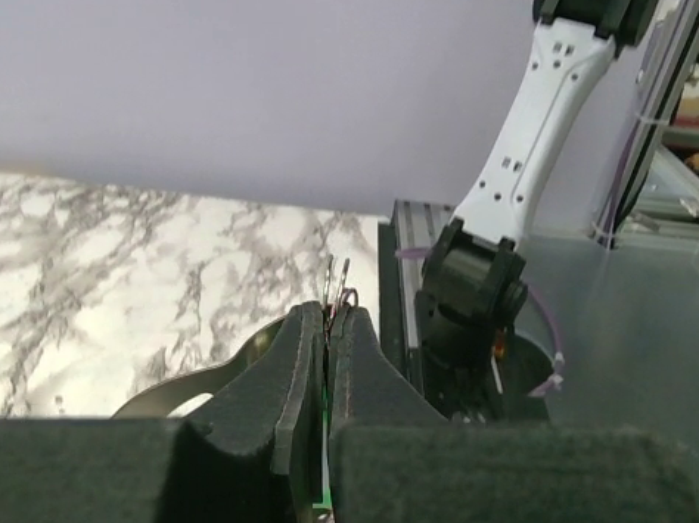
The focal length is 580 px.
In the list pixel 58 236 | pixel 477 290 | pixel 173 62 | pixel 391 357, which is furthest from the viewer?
pixel 173 62

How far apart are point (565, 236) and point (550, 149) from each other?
0.382 meters

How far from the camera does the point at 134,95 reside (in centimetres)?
74.8

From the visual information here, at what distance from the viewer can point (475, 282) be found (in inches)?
18.95

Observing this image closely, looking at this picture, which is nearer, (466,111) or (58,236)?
(58,236)

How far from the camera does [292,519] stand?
0.210 ft

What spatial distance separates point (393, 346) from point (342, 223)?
0.771 ft

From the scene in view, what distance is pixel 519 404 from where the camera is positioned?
545 mm

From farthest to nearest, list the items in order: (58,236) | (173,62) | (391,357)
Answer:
(173,62) > (58,236) > (391,357)

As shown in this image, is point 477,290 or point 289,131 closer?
point 477,290

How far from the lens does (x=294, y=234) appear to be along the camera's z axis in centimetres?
74.2

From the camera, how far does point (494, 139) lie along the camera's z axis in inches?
30.15

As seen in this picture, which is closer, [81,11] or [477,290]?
[477,290]

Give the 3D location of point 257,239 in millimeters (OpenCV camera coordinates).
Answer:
(-114, -28, 722)

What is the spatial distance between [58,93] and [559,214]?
701mm

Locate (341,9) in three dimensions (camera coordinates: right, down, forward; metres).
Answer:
(-0.009, -0.300, 0.679)

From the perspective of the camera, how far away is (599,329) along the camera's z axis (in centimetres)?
65.3

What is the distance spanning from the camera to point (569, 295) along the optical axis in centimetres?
69.8

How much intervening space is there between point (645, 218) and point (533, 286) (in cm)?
30.9

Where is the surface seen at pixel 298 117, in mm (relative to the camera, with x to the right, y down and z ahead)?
(-67, -190, 758)

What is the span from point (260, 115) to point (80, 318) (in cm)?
34.4

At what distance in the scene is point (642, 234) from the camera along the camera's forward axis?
33.23 inches

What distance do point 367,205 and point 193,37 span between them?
1.043 feet
